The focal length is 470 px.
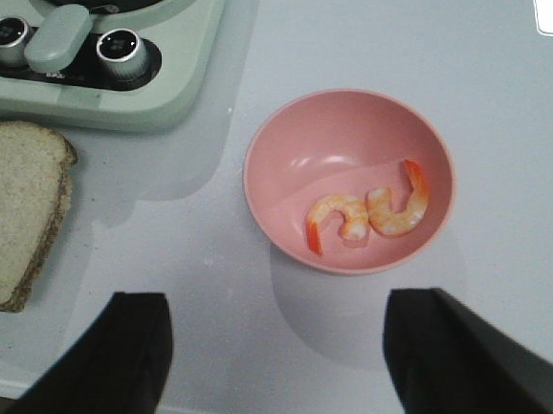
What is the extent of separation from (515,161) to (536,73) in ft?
0.30

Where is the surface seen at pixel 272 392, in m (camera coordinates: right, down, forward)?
(-0.003, 0.120, 0.309)

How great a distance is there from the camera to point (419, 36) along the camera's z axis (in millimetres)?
427

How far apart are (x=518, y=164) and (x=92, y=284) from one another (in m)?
0.33

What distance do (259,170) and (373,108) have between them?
94 mm

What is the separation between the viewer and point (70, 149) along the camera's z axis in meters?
0.35

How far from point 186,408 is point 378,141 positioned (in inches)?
8.99

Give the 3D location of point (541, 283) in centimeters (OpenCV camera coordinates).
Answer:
(18.2, 5.3, 33.2)

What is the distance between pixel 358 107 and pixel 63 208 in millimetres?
224

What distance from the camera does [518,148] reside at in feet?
1.24

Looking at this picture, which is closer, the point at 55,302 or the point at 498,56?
the point at 55,302

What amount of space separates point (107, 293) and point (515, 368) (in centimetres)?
31.0

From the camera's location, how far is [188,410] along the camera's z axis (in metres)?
0.31

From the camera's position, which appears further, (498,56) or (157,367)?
(498,56)

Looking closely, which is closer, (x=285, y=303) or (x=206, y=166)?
(x=285, y=303)

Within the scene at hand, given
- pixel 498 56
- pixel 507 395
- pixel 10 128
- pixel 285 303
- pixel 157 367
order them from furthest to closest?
pixel 498 56
pixel 10 128
pixel 285 303
pixel 157 367
pixel 507 395

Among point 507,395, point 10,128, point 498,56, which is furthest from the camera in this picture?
point 498,56

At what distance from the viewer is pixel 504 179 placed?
36.6 centimetres

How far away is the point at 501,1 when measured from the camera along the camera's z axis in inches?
17.33

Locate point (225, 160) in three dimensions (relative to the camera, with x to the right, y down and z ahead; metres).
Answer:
(-0.042, -0.038, 0.382)

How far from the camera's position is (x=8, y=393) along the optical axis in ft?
1.03

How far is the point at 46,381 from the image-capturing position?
80mm

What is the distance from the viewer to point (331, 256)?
33.4 cm
